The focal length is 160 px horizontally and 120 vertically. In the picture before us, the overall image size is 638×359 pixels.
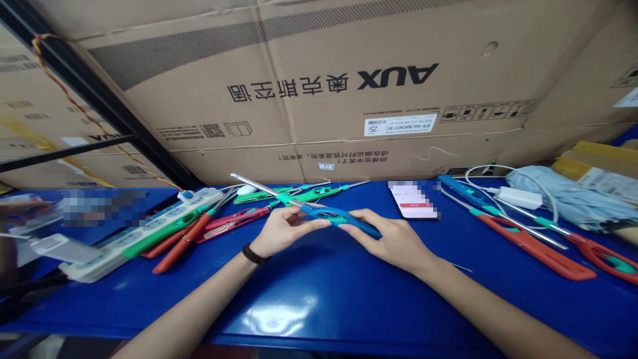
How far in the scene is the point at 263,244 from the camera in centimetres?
22.2

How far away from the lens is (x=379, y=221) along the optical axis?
0.204 meters

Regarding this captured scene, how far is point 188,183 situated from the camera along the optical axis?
520 millimetres

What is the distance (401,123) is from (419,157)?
5.39 inches

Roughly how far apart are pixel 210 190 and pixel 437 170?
0.649 m

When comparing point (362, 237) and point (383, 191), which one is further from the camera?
point (383, 191)

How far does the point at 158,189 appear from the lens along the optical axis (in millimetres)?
580

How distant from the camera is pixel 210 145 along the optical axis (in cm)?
41.9

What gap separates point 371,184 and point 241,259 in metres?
0.376

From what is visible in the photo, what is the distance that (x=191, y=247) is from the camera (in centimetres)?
31.8

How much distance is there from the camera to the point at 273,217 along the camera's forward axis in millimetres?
236

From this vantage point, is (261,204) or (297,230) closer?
(297,230)

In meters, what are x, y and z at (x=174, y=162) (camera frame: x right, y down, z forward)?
(-0.450, -0.069, 0.480)

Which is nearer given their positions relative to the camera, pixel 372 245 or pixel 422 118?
pixel 372 245

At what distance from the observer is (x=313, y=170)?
465 mm

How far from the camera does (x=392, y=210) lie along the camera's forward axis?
0.361 meters

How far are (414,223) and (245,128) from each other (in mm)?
462

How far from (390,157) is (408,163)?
59 millimetres

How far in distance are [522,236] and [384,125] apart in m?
0.366

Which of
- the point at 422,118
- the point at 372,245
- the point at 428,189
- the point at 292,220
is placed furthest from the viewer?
the point at 428,189

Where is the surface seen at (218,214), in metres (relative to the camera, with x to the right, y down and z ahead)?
(-0.259, 0.114, 0.392)

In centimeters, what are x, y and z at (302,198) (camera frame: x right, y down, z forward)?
(-5.5, 6.3, 40.6)

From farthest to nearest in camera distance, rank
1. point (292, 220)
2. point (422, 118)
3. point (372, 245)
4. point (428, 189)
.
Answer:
point (428, 189) > point (422, 118) > point (292, 220) > point (372, 245)
